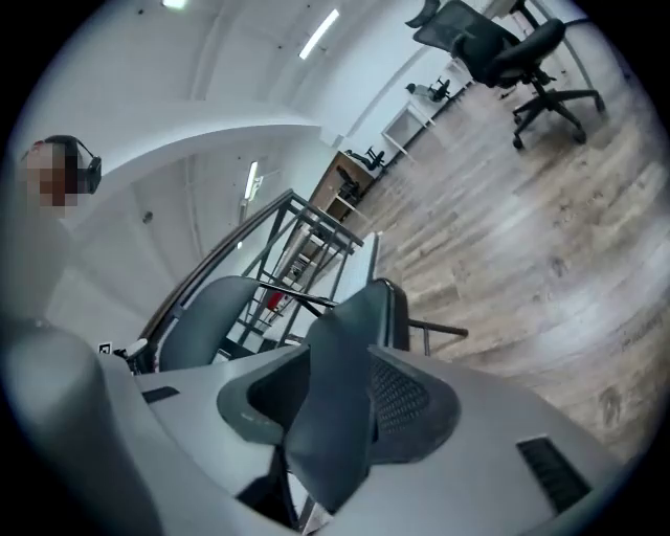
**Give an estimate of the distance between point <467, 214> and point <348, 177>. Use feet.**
About 14.1 ft

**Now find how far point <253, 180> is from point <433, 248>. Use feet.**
About 16.0 ft

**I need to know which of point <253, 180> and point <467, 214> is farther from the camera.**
Point <253, 180>

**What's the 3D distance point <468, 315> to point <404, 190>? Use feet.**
About 5.9 ft

